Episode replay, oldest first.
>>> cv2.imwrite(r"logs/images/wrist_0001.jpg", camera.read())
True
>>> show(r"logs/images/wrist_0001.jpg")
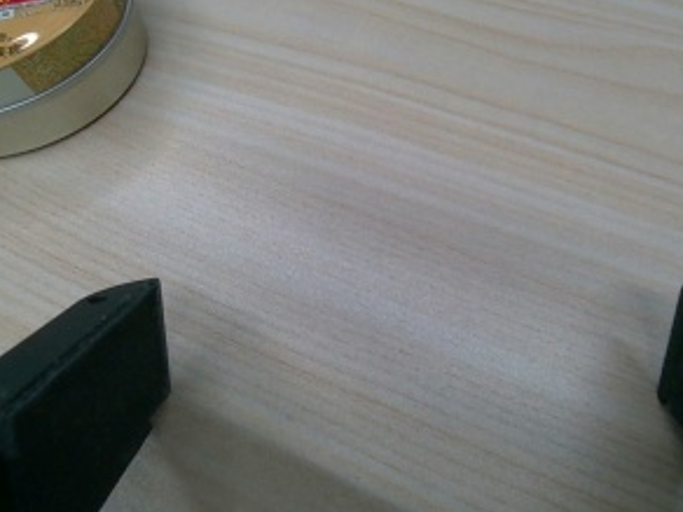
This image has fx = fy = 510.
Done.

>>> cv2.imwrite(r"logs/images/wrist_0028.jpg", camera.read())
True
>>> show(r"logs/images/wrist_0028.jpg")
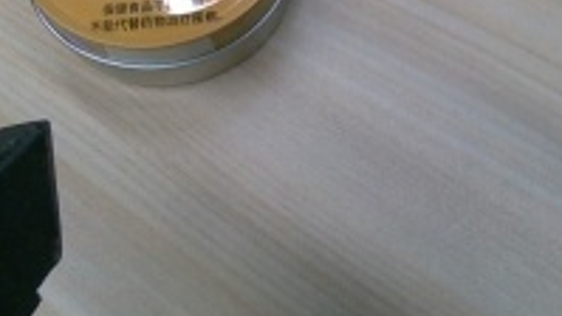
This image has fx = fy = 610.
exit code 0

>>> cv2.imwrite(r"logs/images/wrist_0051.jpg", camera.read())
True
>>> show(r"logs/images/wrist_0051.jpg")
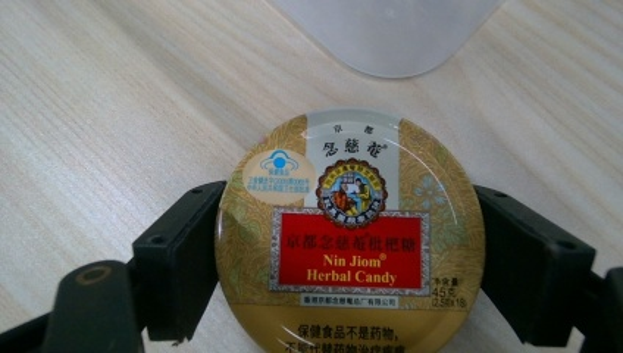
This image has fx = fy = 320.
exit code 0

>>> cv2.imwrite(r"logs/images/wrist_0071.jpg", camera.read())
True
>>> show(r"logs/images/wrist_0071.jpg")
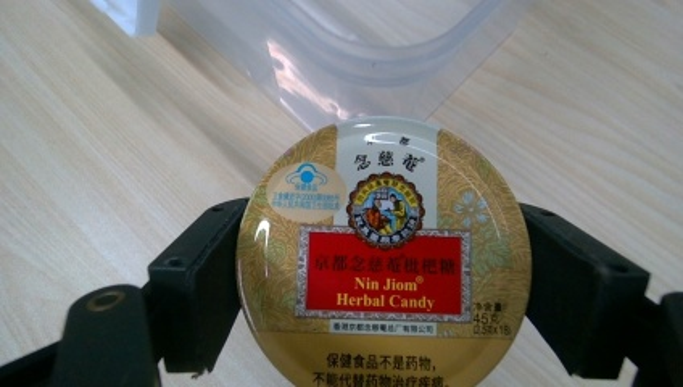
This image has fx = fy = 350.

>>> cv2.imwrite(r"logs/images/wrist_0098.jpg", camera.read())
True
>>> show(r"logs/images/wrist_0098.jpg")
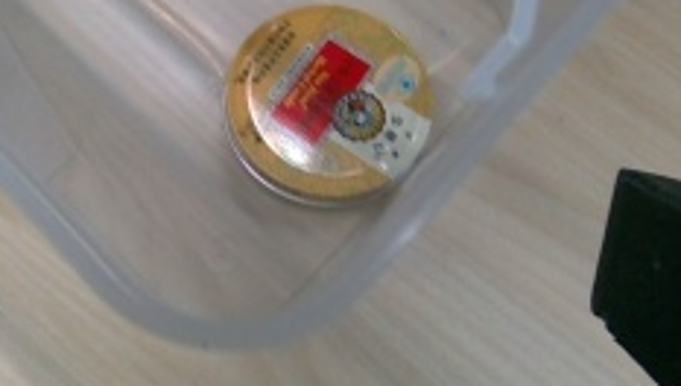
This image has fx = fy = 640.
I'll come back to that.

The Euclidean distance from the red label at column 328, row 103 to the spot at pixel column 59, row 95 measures 10.1 cm.
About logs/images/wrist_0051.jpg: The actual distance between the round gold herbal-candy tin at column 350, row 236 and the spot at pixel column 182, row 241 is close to 3.5 cm.
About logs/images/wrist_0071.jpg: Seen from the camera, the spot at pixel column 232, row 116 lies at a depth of 21.8 cm.
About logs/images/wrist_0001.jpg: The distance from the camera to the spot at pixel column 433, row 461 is 8.9 cm.
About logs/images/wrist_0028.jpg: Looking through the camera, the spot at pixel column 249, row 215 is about 15.1 cm away.
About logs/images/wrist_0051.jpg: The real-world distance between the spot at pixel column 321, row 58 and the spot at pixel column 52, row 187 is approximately 10.2 cm.
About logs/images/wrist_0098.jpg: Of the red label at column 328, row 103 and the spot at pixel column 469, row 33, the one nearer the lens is the red label at column 328, row 103.
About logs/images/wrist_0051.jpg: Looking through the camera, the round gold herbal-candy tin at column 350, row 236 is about 7.1 cm away.
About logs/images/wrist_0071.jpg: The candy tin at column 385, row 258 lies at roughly 7.1 cm from the camera.
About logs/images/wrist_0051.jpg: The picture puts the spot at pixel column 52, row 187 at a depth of 10.6 cm.
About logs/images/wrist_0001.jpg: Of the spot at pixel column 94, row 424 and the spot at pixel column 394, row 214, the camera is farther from the spot at pixel column 394, row 214.
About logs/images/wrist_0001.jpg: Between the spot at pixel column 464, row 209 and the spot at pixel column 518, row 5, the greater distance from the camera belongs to the spot at pixel column 518, row 5.
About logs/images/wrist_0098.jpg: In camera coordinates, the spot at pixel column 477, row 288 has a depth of 23.6 cm.
